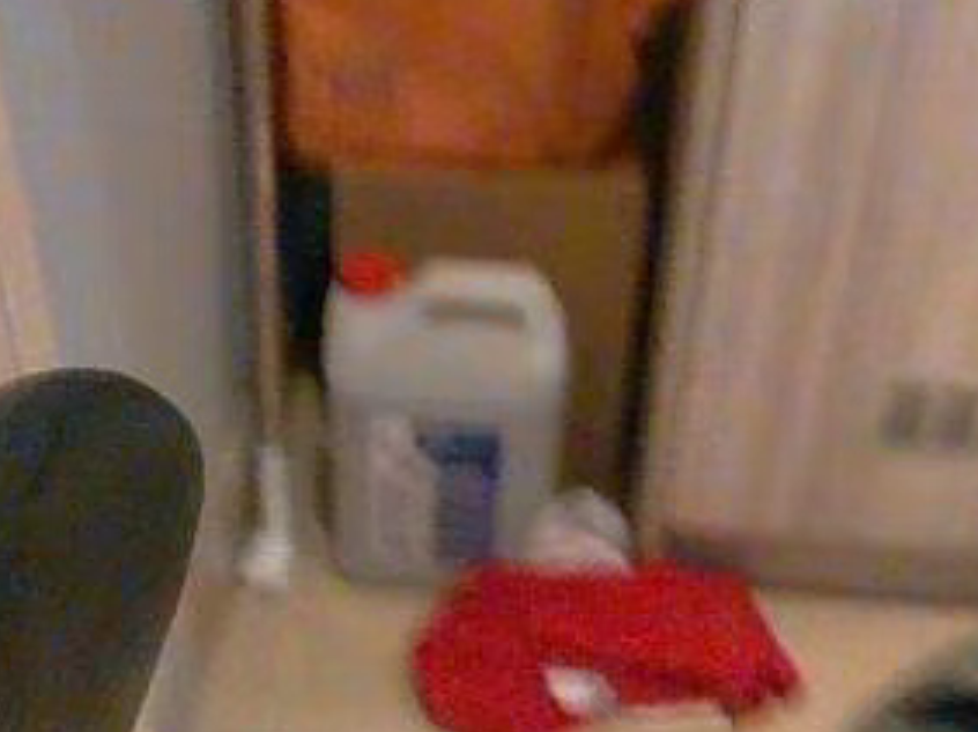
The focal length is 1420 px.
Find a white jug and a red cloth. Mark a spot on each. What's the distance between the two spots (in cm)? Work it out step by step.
White jug: pixel (442, 414), depth ≈ 95.3 cm
Red cloth: pixel (601, 643), depth ≈ 98.2 cm
Gap in the image plane ≈ 19.4 cm
Depth gap = 98.2 − 95.3 = 2.9 cm
Total distance = √(gap in the image plane² + depth gap²) = √(19.4² + 2.9²) = 19.6 cm
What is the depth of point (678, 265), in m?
0.884
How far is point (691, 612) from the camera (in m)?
1.002
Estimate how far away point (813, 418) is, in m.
0.938
